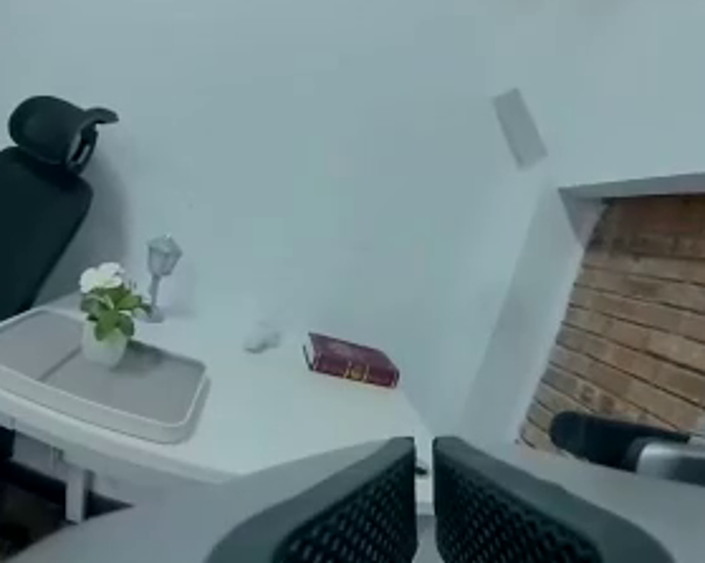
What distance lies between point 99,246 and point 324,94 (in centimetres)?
70.1

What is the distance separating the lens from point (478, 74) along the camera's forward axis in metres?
1.000

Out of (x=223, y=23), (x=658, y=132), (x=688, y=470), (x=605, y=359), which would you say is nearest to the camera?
(x=688, y=470)

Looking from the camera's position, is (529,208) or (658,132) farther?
(529,208)

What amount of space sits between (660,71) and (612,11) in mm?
400

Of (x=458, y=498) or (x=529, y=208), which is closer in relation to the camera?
(x=458, y=498)

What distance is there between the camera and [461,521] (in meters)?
0.090

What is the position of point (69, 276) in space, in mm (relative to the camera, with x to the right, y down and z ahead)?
(-738, -4, 907)

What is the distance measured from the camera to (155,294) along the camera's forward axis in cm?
81.7

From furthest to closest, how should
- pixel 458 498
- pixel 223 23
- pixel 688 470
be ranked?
pixel 223 23
pixel 688 470
pixel 458 498

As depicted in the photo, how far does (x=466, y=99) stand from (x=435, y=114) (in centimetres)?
11.3

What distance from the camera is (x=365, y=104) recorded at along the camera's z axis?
3.176 feet

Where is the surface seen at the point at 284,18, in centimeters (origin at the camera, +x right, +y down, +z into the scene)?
(-20.4, -69.9, 90.0)

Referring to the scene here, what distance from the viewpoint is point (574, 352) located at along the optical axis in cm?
87.8

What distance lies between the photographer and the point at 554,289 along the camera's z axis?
95.8 cm

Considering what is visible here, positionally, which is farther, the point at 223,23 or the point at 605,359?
the point at 223,23

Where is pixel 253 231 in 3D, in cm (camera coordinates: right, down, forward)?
(-25.4, -12.7, 97.3)

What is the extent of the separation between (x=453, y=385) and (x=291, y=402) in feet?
1.748

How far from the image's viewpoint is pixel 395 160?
1.002 metres

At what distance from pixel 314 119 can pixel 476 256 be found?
59.4cm

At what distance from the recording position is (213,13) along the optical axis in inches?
34.19

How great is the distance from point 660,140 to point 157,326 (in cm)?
116.1

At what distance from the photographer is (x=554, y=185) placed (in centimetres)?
92.7
